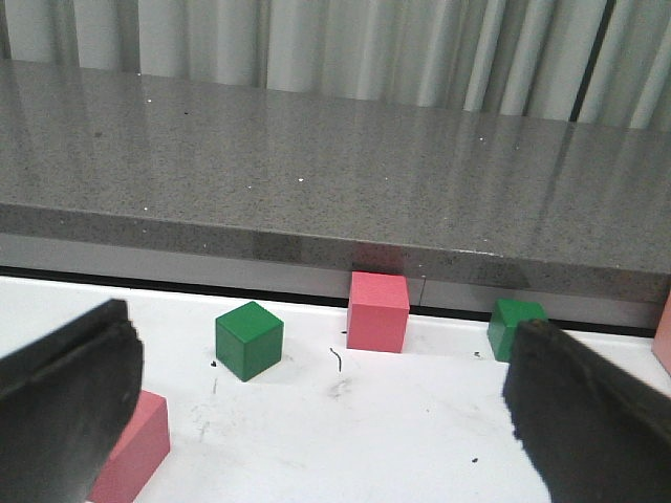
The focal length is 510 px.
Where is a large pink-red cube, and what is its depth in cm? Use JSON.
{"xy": [379, 309], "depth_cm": 52.0}
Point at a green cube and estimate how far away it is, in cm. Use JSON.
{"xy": [247, 330], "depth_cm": 48.2}
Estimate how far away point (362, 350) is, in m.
0.55
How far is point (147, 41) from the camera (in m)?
1.08
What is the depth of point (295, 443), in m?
0.44
